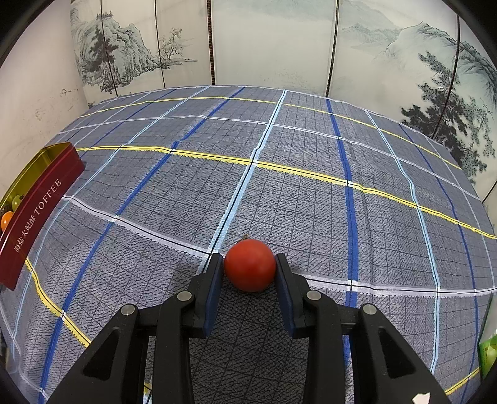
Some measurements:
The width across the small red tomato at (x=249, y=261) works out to 3.1 cm.
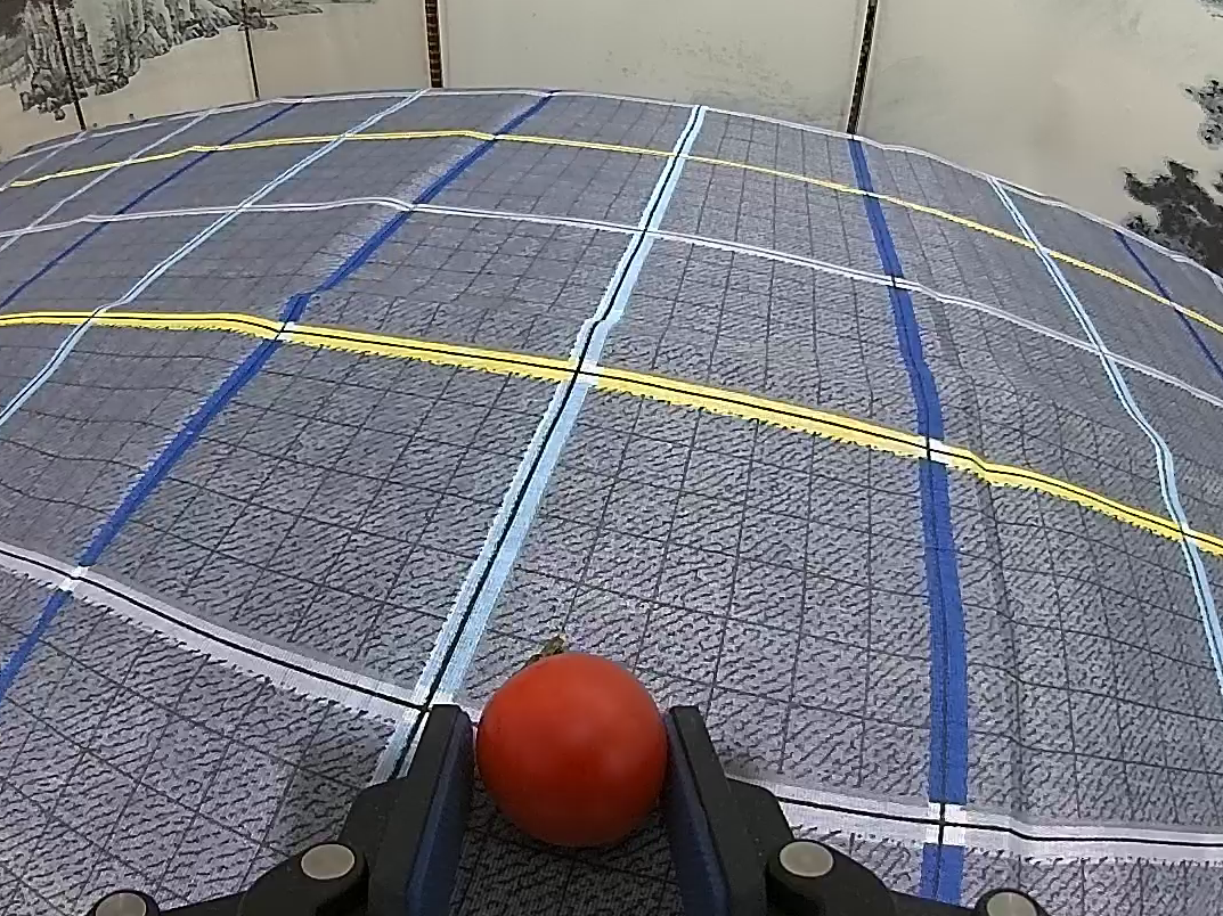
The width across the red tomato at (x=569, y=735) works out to 3.0 cm.
